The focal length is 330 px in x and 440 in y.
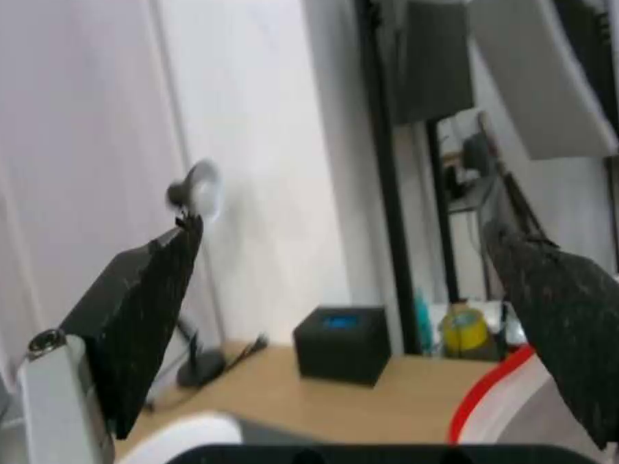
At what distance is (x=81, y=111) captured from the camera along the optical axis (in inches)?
37.12

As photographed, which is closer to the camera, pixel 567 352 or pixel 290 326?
pixel 567 352

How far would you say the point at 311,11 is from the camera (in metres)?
0.806

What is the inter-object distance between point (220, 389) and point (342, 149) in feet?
1.893

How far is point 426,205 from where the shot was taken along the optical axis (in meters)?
1.357

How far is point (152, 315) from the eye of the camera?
91 mm

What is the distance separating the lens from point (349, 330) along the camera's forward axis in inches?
29.76

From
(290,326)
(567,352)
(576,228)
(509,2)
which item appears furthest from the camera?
(576,228)

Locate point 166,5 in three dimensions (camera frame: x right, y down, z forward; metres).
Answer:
(-0.439, -0.522, 1.018)

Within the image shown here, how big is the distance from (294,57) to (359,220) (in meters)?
0.361

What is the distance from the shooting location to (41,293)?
2.867 feet

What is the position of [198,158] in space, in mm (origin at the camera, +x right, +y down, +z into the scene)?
(-359, -179, 1082)

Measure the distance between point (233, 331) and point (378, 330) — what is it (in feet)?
1.943

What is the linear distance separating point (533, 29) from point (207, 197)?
1263 mm

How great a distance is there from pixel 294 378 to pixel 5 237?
2.467 ft

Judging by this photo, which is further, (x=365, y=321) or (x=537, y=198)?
(x=537, y=198)

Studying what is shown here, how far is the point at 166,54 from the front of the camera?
42.09 inches

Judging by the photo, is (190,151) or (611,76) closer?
(190,151)

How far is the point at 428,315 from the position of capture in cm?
104.9

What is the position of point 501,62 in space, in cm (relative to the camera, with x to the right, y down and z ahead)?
(87.9, -58.2, 150.0)

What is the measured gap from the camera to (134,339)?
8.3 cm

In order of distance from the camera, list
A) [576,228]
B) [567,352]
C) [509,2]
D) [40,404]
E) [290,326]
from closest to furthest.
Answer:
[40,404], [567,352], [290,326], [509,2], [576,228]

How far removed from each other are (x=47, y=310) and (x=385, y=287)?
93.6 centimetres
